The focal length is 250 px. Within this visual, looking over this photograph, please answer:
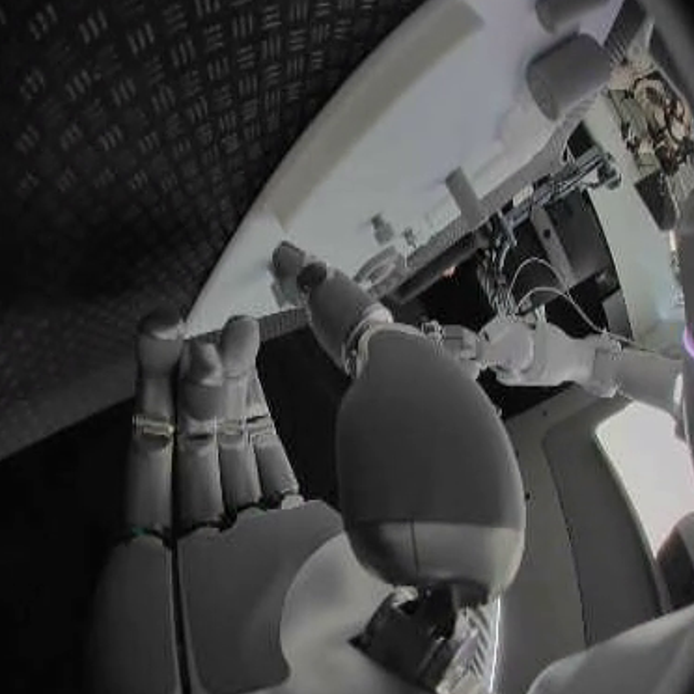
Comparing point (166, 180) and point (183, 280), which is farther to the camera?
point (183, 280)

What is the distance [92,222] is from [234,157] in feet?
0.181

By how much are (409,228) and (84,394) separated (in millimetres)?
333

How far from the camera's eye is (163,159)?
58 millimetres

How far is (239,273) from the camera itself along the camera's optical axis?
0.137 meters

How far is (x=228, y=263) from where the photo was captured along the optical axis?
122 mm

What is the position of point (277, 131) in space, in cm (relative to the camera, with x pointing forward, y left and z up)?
(8.2, 2.4, 6.7)

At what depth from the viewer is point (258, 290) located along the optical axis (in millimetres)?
175

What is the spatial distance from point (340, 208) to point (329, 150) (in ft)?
0.108

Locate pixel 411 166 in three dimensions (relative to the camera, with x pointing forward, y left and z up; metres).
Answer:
(0.126, -0.038, 0.079)

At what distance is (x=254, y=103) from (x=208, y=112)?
1.6 cm

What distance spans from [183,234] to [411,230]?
10.17 inches

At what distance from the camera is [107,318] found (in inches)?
3.50

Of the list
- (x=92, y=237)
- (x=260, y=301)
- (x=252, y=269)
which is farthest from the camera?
(x=260, y=301)

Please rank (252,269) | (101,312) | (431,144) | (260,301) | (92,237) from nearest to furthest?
(92,237) → (101,312) → (431,144) → (252,269) → (260,301)

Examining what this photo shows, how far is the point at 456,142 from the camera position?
0.420ft

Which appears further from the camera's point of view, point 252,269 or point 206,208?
point 252,269

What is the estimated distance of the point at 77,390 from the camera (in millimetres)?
108

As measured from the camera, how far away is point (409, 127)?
9.3cm

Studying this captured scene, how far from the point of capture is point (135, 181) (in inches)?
2.19

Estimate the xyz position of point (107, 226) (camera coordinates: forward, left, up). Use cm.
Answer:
(5.8, 8.2, 3.6)

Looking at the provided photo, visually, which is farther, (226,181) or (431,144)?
(431,144)

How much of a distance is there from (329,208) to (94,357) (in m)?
0.154
